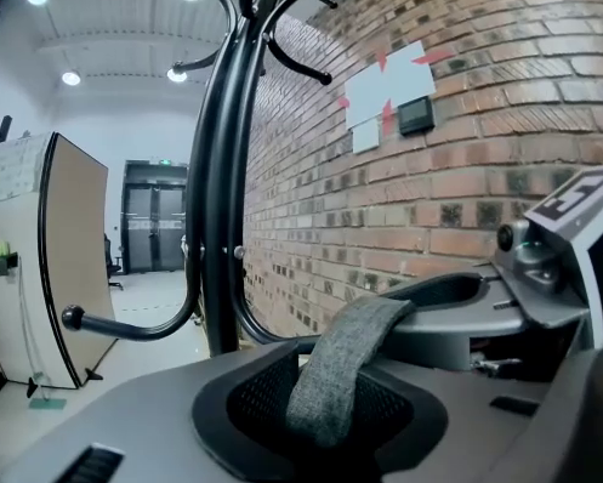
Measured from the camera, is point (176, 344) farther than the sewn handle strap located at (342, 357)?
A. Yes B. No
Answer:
A
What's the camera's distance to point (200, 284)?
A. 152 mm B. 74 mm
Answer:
A
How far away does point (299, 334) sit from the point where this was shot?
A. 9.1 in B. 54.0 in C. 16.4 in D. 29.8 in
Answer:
D
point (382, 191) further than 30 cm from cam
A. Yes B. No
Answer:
A
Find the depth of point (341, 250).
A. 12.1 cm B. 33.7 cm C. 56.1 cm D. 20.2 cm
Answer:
C
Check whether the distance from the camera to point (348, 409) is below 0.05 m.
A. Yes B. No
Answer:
B
